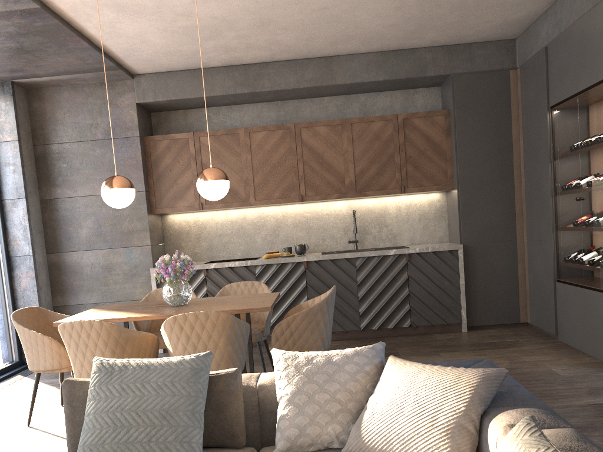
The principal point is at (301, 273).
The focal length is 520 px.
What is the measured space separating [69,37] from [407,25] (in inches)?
118

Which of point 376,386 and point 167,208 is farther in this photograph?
point 167,208

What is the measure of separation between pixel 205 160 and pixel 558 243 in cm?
374

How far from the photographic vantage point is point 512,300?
18.6 feet

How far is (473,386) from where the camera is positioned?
1850 mm

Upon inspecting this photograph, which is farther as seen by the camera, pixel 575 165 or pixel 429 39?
pixel 429 39

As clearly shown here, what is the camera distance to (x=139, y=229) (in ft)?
18.9

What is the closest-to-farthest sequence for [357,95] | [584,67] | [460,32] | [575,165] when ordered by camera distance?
[584,67] → [575,165] → [460,32] → [357,95]

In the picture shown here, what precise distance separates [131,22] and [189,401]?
11.6 ft

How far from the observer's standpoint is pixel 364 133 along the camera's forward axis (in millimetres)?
5726

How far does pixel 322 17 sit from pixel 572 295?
10.8ft

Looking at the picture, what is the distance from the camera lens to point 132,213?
18.9 feet

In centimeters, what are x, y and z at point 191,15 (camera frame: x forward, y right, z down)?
(423, -90, -210)

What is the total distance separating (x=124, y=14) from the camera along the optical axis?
162 inches

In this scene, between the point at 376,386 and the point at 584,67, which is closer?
the point at 376,386

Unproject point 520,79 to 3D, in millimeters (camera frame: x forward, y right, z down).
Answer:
(5382, 2264, -2014)

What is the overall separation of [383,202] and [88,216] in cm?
337

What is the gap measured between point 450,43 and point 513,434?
5.14 meters

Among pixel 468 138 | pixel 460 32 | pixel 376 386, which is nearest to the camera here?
pixel 376 386

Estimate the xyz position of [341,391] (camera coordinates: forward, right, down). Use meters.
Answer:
(2.11, 0.16, 0.48)

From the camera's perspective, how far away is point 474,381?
1.87m

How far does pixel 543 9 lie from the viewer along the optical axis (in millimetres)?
4709

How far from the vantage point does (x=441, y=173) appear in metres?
5.73
